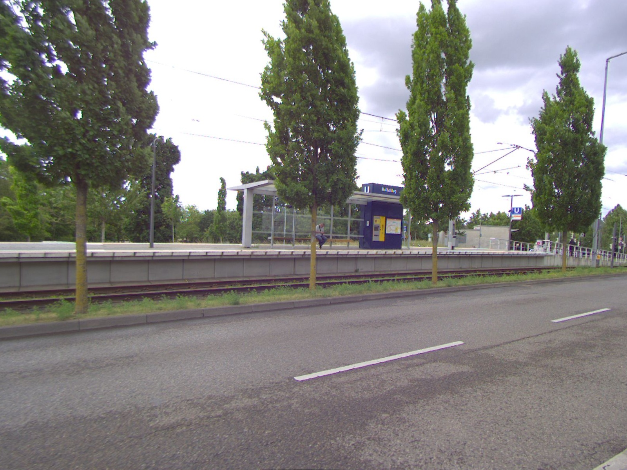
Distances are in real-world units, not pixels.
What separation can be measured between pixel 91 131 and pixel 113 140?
1.25 feet

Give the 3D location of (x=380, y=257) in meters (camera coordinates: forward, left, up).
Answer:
(19.89, -3.45, -1.09)

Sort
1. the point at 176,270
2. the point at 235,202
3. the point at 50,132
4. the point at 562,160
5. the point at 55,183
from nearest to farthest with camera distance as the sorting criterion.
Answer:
the point at 50,132 < the point at 55,183 < the point at 176,270 < the point at 562,160 < the point at 235,202

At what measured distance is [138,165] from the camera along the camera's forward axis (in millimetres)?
7876

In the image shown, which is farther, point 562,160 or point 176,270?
point 562,160

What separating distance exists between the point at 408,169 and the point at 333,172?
13.9ft

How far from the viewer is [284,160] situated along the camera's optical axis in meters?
9.88

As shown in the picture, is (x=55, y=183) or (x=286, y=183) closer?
(x=55, y=183)

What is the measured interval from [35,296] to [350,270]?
12338 millimetres

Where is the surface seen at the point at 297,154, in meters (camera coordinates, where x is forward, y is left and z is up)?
(11.47, 0.49, 2.31)

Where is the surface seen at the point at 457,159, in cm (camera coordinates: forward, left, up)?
(1244, -461, 231)

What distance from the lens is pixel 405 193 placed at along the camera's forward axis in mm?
13492

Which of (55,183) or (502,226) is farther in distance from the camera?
(502,226)

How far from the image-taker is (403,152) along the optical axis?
13.1 metres

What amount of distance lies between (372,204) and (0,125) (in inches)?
678

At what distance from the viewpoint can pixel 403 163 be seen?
13.2m

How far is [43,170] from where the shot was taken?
21.8 feet

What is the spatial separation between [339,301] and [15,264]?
972cm

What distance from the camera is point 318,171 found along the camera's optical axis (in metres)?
9.72

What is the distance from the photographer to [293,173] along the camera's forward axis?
994 cm

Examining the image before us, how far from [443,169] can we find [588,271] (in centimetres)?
955

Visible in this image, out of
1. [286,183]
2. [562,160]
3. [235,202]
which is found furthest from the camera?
[235,202]

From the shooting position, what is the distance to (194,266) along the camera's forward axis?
14304 millimetres
